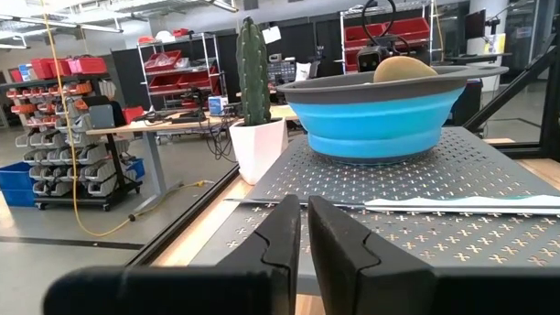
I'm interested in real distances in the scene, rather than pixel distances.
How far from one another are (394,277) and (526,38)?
5534 millimetres

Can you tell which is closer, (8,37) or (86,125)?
(86,125)

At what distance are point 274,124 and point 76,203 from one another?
311.5cm

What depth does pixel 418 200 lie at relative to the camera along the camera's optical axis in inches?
8.01

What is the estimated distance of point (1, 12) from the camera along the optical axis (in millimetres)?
4560

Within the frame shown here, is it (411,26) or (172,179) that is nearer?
(172,179)

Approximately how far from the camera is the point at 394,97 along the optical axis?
0.854ft

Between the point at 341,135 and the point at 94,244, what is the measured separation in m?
2.656

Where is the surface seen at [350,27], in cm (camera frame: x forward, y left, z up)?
(445.6, -105.5, 196.3)

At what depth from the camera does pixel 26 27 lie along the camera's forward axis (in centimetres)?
486.0

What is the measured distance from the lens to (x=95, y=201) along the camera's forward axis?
2.925m

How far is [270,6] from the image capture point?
16.140ft

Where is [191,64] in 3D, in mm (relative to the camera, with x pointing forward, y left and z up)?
(5191, 1551, 1633)

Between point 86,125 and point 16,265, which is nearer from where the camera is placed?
point 16,265

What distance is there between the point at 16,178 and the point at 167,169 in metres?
1.548

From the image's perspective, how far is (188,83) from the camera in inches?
203.23

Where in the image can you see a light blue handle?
(458, 202)

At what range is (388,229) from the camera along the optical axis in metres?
0.180
